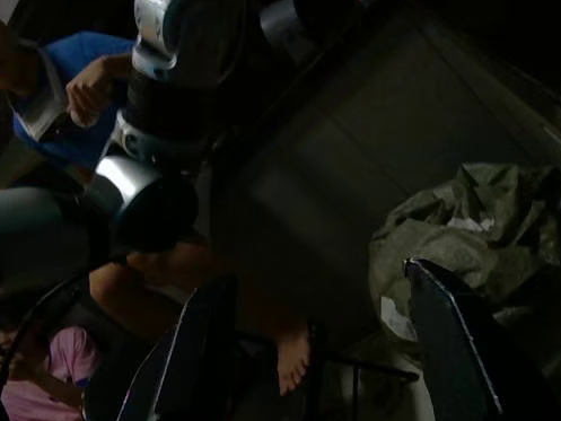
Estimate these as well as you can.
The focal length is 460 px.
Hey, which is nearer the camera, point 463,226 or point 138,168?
point 138,168
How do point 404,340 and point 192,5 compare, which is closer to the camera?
point 192,5
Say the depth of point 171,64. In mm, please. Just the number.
275
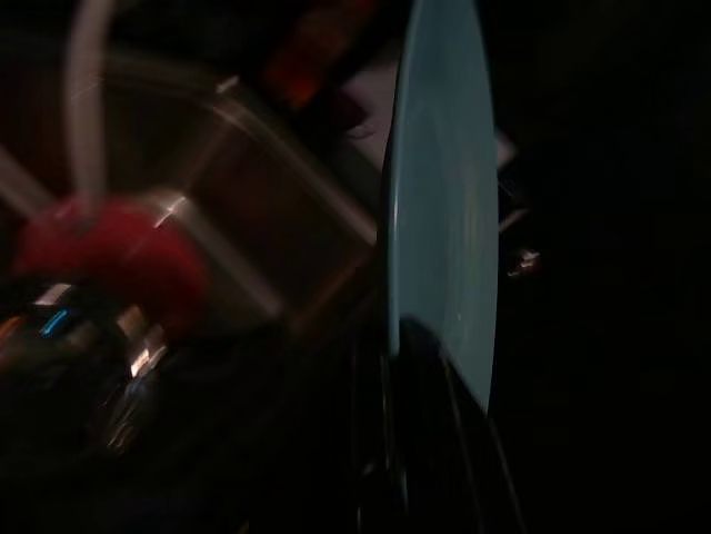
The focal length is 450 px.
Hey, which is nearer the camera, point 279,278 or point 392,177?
point 392,177
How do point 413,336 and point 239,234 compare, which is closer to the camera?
point 413,336
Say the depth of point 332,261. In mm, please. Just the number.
647
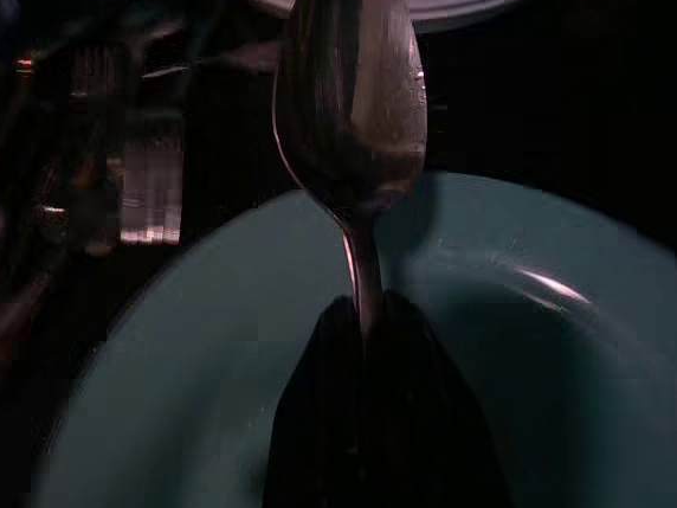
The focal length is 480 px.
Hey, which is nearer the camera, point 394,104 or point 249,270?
point 394,104
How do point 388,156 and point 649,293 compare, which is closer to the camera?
point 388,156
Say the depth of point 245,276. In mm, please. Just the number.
156
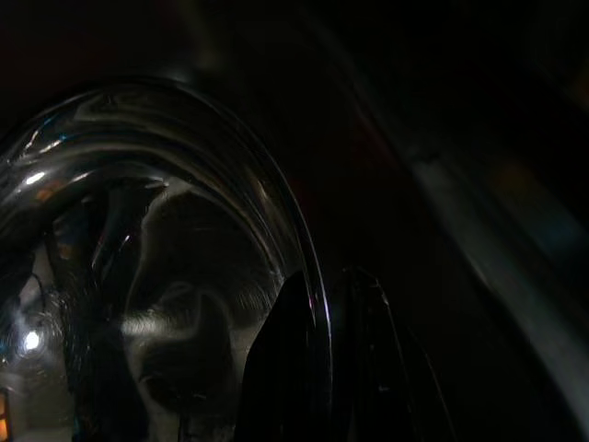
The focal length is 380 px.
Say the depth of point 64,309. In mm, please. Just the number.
144
